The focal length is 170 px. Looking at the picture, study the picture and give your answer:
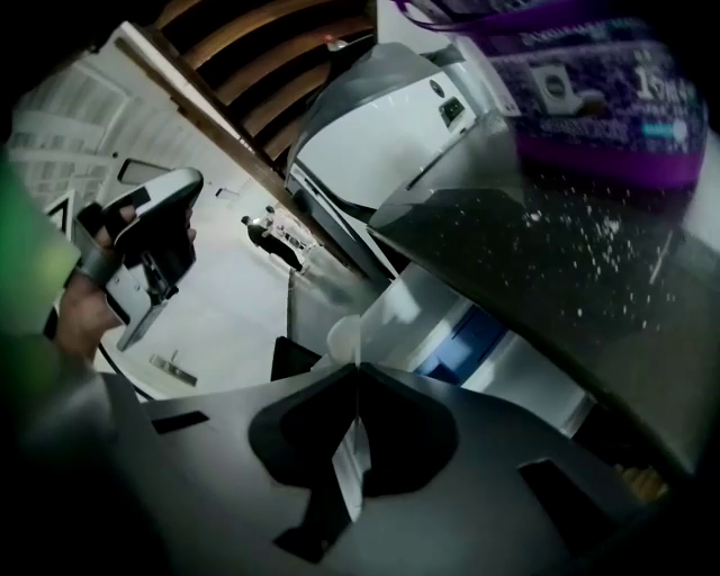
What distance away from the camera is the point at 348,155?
0.32 m

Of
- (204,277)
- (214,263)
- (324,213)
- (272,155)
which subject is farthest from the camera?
(214,263)

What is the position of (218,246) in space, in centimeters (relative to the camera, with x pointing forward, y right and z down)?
(213.4, -216.6, -55.3)

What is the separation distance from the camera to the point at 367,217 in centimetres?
44.9

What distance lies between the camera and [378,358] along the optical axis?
0.413ft

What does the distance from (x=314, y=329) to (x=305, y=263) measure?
7.466 ft

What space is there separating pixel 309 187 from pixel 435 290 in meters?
0.53

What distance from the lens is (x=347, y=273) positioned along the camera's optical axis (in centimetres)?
204.9

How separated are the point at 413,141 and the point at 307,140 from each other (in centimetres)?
23.5

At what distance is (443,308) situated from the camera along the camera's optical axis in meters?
0.11

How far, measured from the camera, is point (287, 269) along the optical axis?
3.95 metres

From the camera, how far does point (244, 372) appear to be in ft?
3.65

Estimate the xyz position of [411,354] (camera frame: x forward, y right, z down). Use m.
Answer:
(0.113, 0.036, 0.051)

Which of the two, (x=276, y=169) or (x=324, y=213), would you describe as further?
(x=276, y=169)

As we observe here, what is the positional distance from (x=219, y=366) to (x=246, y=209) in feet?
13.05

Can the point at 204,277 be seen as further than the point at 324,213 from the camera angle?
Yes

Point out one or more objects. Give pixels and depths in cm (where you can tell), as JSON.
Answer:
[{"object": "drawer", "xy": [422, 304], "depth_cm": 12.4}, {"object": "scoop", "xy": [343, 335]}]

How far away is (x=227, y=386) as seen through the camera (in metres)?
0.91
